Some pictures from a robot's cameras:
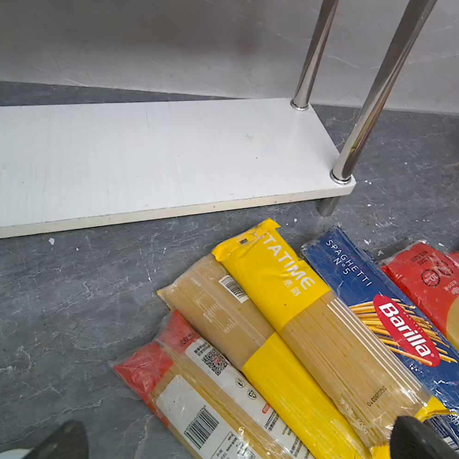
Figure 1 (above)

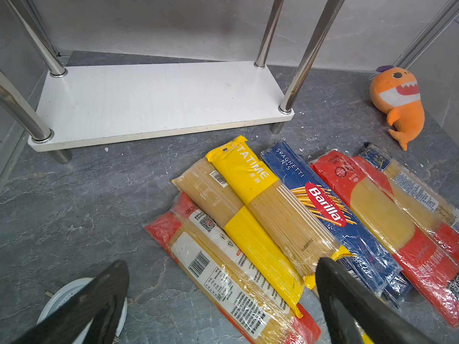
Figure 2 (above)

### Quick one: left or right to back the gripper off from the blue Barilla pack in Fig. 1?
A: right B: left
B

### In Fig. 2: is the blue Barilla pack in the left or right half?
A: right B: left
A

